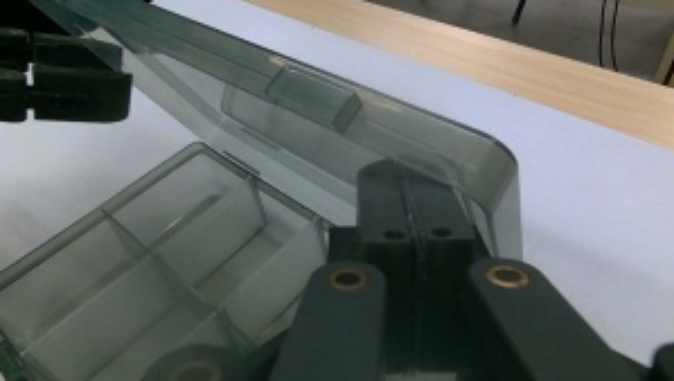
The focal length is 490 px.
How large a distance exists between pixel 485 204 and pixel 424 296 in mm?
21

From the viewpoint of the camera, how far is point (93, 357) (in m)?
0.228

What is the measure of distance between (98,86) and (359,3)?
36.6cm

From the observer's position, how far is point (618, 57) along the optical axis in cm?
147.5

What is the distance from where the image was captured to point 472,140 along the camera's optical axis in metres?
0.087

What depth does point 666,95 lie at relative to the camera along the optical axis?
0.369 meters

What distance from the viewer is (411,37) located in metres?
0.462

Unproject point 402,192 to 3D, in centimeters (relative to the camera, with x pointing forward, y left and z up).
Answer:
(9.2, -1.2, 0.0)

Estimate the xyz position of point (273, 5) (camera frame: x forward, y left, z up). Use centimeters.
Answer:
(53.3, 6.9, 20.4)

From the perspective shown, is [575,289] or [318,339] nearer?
[318,339]

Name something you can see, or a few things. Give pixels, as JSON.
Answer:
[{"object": "lid", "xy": [249, 86]}]

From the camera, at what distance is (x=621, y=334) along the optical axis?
0.223 m

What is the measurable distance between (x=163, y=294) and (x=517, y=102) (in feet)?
0.863

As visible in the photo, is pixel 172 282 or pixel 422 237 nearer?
pixel 422 237

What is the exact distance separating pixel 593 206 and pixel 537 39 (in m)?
1.552

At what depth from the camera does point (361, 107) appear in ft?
0.318

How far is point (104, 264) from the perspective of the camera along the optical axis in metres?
0.261

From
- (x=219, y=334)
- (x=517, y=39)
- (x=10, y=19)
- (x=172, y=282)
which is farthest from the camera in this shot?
(x=517, y=39)
